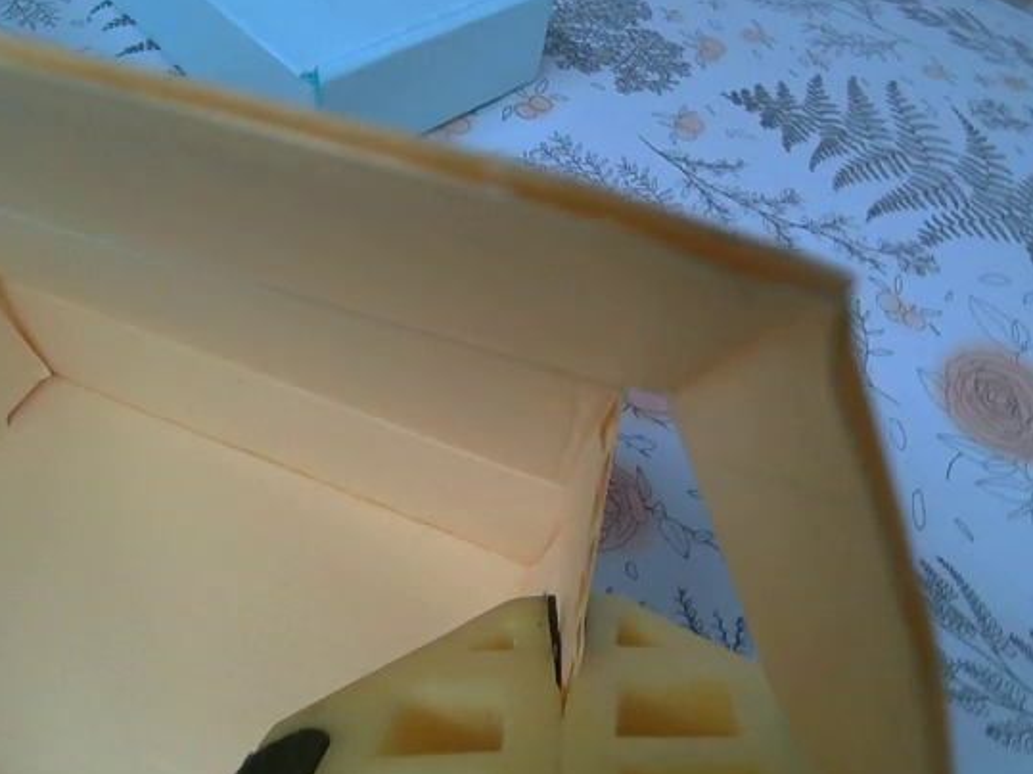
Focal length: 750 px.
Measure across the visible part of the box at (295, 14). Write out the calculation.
Actual size ≈ 15.8 cm
Edge pixels: (129, 14), (549, 14)
Apparent size = 549 - 129 = 420 px
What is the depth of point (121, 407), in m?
0.188
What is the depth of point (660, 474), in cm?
21.0
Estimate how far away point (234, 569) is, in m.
0.170
